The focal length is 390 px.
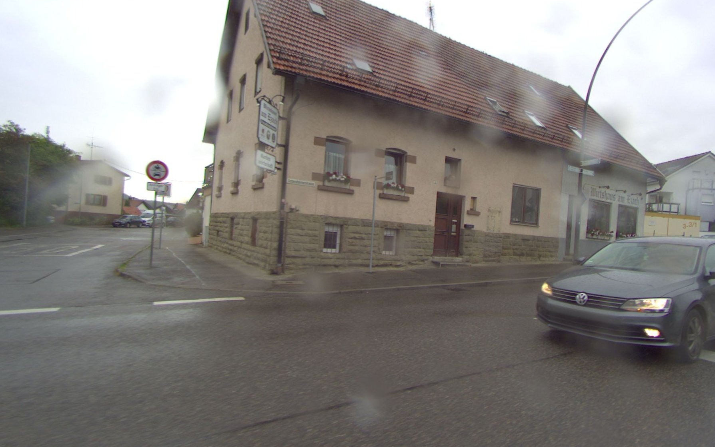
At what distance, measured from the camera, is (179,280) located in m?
9.37

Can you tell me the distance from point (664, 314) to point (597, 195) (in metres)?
16.9

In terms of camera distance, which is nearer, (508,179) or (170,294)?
(170,294)

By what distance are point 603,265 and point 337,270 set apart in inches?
300

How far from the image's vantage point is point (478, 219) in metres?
14.9

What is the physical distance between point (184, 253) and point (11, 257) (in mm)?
5240

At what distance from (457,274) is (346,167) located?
458 cm

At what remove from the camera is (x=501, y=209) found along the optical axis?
1556 cm

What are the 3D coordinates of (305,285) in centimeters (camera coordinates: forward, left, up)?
(921, 122, -139)

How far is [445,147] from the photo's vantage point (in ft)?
45.9

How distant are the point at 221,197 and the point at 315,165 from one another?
706 cm

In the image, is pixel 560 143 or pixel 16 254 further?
pixel 560 143

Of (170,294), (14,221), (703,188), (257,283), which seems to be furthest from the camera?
(703,188)

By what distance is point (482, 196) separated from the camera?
49.3ft

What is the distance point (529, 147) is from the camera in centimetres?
1634

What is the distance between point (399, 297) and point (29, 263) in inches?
455

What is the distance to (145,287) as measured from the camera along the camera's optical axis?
851cm

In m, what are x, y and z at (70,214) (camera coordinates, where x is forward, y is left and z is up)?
(47.70, 34.52, 1.07)

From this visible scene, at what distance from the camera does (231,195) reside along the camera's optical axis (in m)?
15.3

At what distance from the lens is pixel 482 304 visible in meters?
7.66

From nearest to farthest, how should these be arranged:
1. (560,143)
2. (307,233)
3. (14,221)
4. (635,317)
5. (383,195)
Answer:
(635,317)
(307,233)
(383,195)
(560,143)
(14,221)

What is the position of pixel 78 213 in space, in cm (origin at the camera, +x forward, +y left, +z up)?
(4611, 3245, 116)

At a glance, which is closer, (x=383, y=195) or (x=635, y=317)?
(x=635, y=317)
